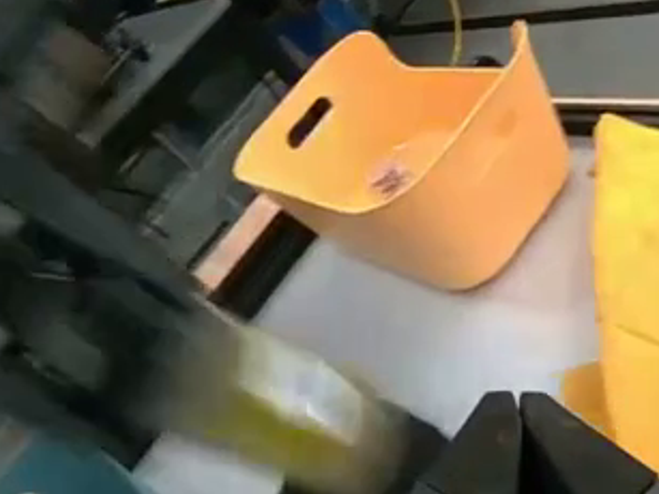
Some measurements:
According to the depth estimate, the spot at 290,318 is 0.670 m from the camera.
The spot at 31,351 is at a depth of 0.229 m.
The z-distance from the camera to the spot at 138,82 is 1.063 m.
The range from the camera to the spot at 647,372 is 0.325 m.
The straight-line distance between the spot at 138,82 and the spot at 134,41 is 0.138 m.
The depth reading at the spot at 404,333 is 0.545 m.
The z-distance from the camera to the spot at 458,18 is 2.876 m.
